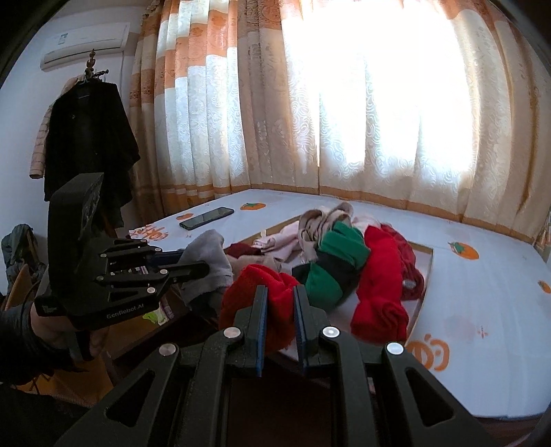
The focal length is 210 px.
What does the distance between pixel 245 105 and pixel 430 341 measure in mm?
899

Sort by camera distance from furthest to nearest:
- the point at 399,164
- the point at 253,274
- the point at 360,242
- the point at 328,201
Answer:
the point at 328,201
the point at 399,164
the point at 360,242
the point at 253,274

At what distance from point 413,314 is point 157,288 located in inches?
11.24

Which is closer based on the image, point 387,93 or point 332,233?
point 332,233

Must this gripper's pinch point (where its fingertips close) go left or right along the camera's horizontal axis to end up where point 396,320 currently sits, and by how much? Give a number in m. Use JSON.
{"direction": "right", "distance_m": 0.115}

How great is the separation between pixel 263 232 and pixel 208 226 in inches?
8.37

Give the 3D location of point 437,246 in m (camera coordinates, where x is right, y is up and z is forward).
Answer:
(0.339, -0.019, 0.358)

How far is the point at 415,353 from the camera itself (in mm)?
166

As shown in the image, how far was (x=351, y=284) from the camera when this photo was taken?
0.238 meters

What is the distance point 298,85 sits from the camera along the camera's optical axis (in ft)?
1.858

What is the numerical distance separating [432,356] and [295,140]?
2.326ft

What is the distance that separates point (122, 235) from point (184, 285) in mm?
1568

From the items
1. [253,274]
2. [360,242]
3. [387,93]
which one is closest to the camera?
[253,274]

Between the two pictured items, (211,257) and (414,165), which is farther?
(414,165)

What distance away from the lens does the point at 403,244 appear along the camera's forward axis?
0.871ft

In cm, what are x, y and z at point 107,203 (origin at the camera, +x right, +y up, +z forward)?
(-102.4, 20.4, 94.8)

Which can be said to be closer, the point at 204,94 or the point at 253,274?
the point at 253,274

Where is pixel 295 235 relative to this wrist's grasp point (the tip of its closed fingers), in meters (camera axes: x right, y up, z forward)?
(0.029, 0.039, 0.235)

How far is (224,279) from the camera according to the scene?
204mm

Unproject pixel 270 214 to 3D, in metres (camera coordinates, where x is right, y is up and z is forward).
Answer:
(-0.022, 0.062, 0.582)

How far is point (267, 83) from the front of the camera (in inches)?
24.67

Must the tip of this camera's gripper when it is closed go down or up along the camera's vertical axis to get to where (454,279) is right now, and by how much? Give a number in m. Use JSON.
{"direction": "down", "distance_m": 0.034}

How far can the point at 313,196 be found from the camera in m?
0.743

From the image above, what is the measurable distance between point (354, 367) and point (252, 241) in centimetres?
35.2

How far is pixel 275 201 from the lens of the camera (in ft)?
2.333

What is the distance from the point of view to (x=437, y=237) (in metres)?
0.391

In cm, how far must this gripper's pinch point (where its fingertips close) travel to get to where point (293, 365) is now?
11.0
